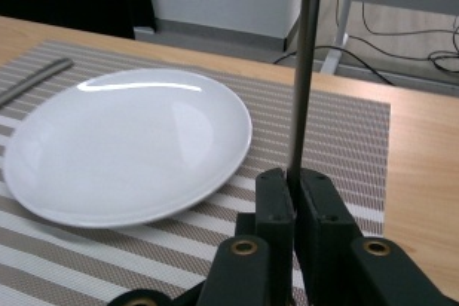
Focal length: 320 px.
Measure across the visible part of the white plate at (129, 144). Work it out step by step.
Real span ≈ 19.5 cm
Edges: (4, 168), (250, 127)
Apparent span = √((250 − 4)² + (168 − 127)²) = 249 px
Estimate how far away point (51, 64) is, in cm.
37.2
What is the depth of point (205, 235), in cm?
23.0
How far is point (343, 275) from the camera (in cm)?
7.8
